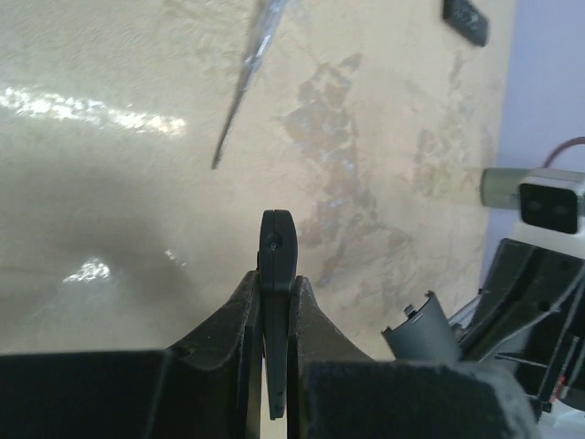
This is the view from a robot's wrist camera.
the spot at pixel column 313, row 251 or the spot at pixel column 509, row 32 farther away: spot at pixel column 509, row 32
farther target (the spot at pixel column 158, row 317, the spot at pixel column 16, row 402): spot at pixel column 158, row 317
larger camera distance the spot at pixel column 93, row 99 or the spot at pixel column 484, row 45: spot at pixel column 484, row 45
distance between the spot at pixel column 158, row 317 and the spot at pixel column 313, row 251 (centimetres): 13.8
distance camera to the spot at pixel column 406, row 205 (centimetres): 42.0
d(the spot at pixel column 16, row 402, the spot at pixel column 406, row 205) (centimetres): 42.0
